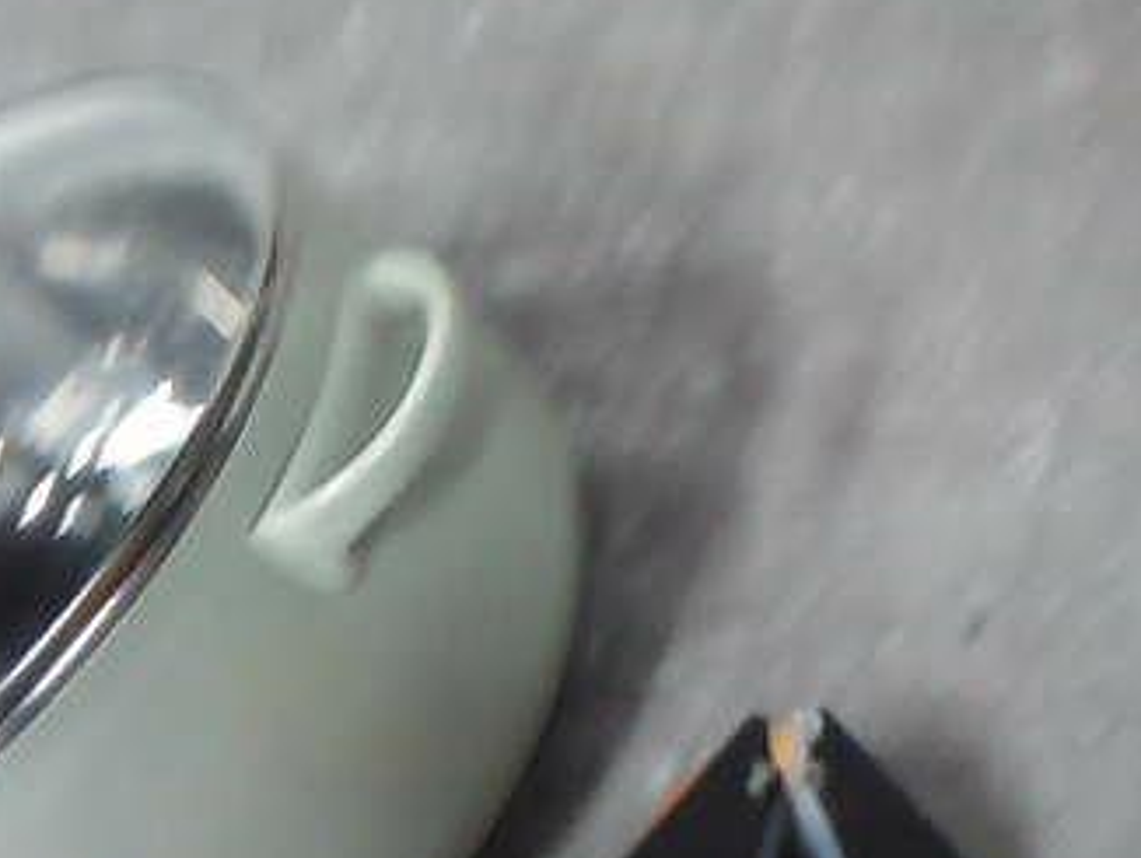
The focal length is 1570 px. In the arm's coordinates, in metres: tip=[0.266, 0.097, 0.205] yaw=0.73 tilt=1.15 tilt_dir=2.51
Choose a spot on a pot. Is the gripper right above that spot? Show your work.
Pot: pixel (57, 716)
Going straight down, the gripper lands: below the picture
Error right in the picture ≈ -0.179 m
Error up in the picture ≈ 0.089 m
Picture right, in the arm's axes = (cos(yaw), sin(yaw)) = (cos(0.73), sin(0.73)) = (0.745, 0.667)
Picture up, in the arm's axes = (-sin(yaw), cos(yaw)) = (-0.667, 0.745)
Move = error right · picture right + error up · picture up = -0.179 · (0.745, 0.667) + 0.089 · (-0.667, 0.745) = (-0.193, -0.053) m
Goal = tip + move = (0.266, 0.097) + (-0.193, -0.053) = (0.073, 0.044) m
Distance to move = √((-0.193)² + (-0.053)²) = 0.200 m
Lined up (within 0.02 m)? 0.200 ≥ 0.02, so no
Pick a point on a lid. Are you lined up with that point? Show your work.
Lid: pixel (57, 421)
Going straight down, the gripper lands: below the picture
Error right in the picture ≈ -0.273 m
Error up in the picture ≈ 0.232 m
Picture right, in the arm's axes = (cos(yaw), sin(yaw)) = (cos(0.73), sin(0.73)) = (0.745, 0.667)
Picture up, in the arm's axes = (-sin(yaw), cos(yaw)) = (-0.667, 0.745)
Move = error right · picture right + error up · picture up = -0.273 · (0.745, 0.667) + 0.232 · (-0.667, 0.745) = (-0.358, -0.009) m
Goal = tip + move = (0.266, 0.097) + (-0.358, -0.009) = (-0.092, 0.088) m
Distance to move = √((-0.358)² + (-0.009)²) = 0.358 m
Lined up (within 0.02 m)? 0.358 ≥ 0.02, so no
